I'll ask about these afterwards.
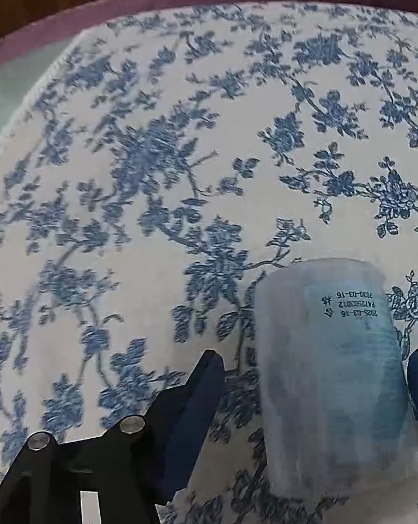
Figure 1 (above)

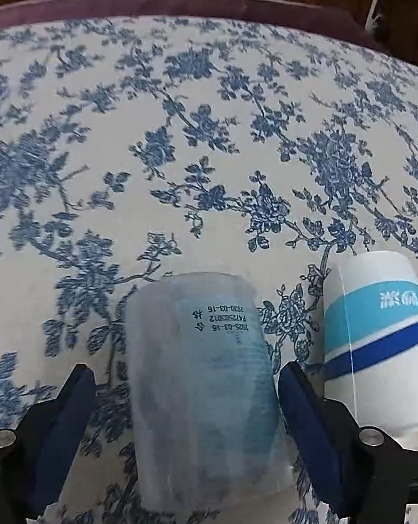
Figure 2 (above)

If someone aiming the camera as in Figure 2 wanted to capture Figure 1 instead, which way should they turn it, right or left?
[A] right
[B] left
B
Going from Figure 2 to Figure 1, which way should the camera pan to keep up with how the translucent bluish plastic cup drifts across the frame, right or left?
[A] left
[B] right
B
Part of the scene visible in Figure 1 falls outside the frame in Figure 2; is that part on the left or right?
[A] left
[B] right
A
